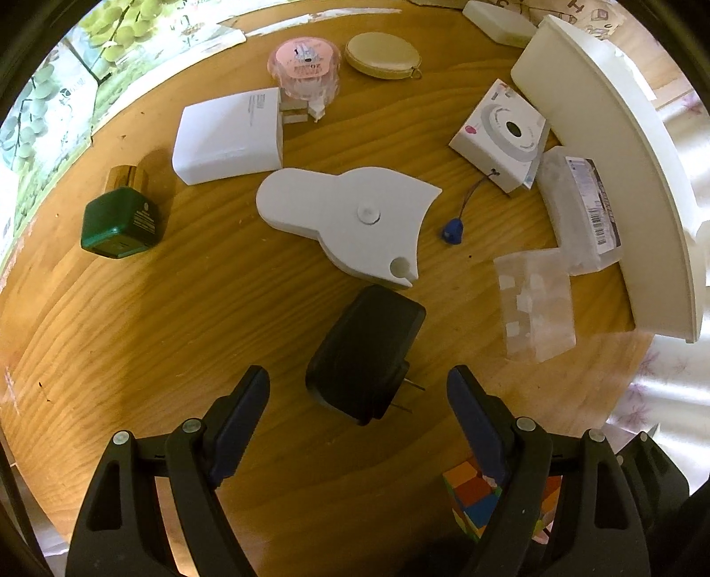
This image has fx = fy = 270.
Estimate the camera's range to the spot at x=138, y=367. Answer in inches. 4.6
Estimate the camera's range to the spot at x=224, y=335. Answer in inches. 4.9
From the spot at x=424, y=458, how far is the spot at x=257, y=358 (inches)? 4.3
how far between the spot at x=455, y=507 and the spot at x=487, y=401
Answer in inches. 4.0
